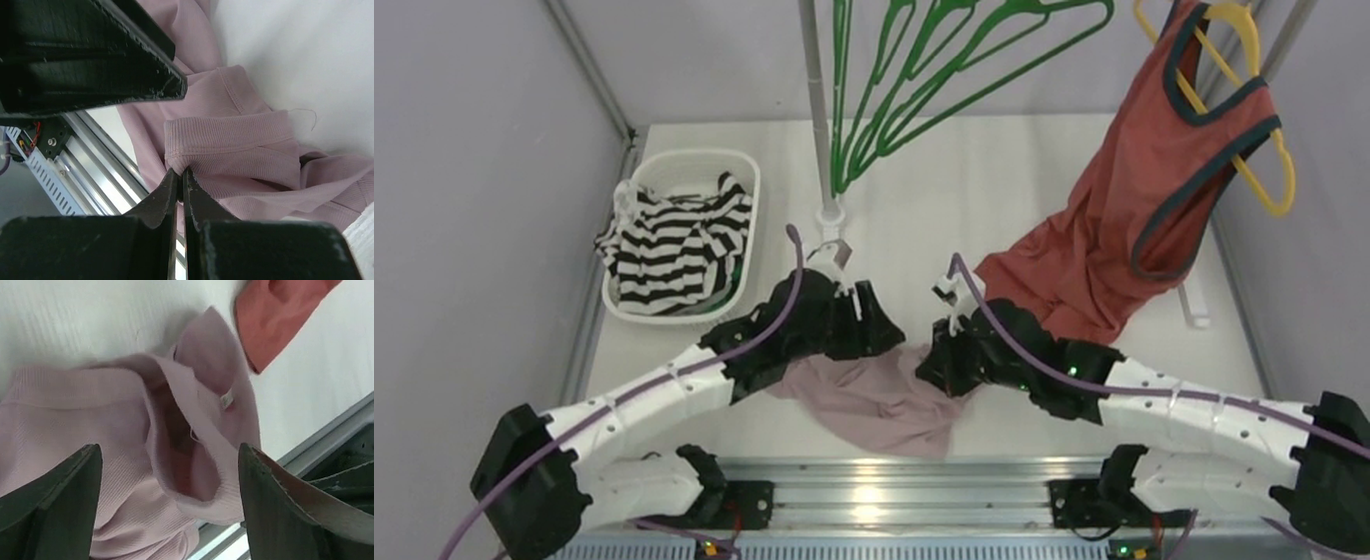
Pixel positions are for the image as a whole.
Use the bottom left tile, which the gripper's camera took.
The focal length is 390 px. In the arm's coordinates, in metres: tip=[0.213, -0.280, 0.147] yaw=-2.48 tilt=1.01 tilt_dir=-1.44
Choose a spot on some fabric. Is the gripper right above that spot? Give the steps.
Fabric: pixel (92, 432)
Going straight down, the gripper lands at: (53, 426)
Error right in the image ≈ 0.024 m
Error up in the image ≈ -0.005 m
Image right, in the arm's axes = (cos(yaw), sin(yaw)) = (cos(-2.48), sin(-2.48)) = (-0.789, -0.614)
Image up, in the arm's axes = (-sin(yaw), cos(yaw)) = (0.614, -0.789)
Move = error right · image right + error up · image up = 0.024 · (-0.789, -0.614) + (-0.005) · (0.614, -0.789) = (-0.022, -0.011) m
Target = tip + move = (0.213, -0.280) + (-0.022, -0.011) = (0.191, -0.291) m
Length of the move = √((-0.022)² + (-0.011)²) = 0.025 m
Lined up (within 0.02 m)? 0.025 ≥ 0.02, so no
